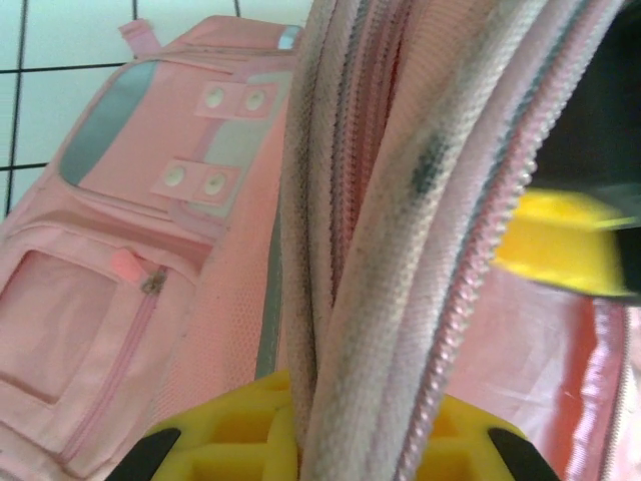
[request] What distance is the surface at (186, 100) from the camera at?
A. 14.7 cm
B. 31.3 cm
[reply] B. 31.3 cm
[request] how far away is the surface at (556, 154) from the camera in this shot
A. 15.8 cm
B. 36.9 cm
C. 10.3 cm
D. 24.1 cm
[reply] C. 10.3 cm
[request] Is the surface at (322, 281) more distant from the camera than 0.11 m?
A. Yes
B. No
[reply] B. No
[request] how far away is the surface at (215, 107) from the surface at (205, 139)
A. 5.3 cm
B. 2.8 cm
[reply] B. 2.8 cm
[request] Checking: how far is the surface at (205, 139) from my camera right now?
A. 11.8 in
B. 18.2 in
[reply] A. 11.8 in
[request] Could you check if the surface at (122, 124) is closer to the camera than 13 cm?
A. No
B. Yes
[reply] A. No
